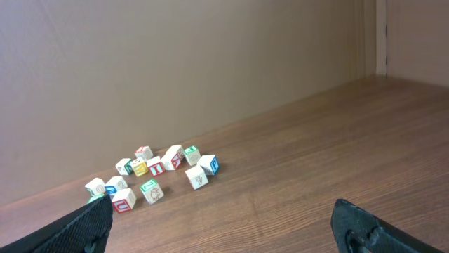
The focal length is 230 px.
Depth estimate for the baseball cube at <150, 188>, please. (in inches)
16.9 inches.
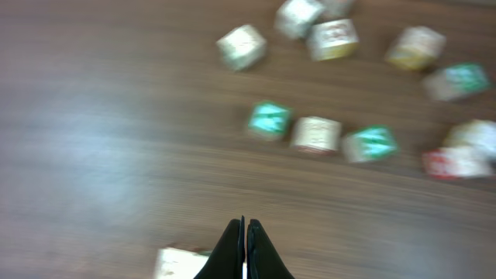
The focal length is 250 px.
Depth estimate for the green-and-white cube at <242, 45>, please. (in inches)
10.9 inches.
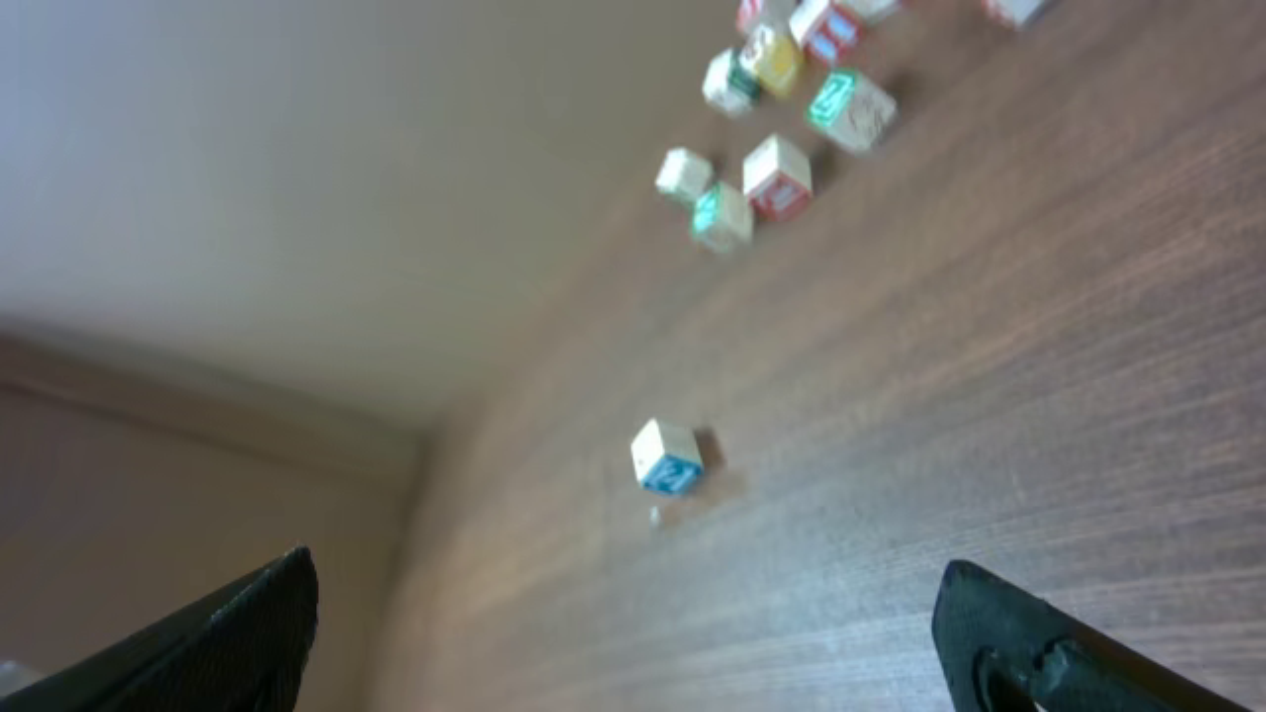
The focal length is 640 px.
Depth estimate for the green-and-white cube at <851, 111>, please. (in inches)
13.5 inches.
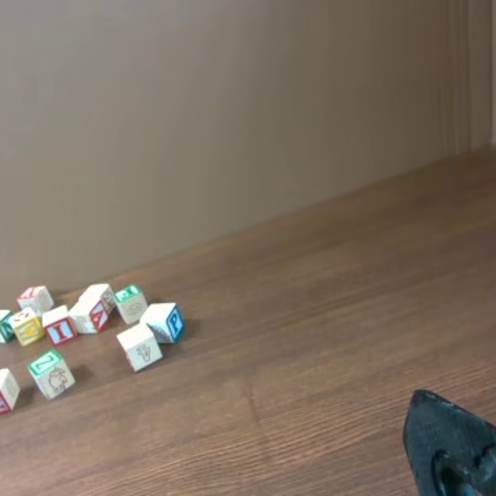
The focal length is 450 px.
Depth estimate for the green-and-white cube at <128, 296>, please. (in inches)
19.8 inches.
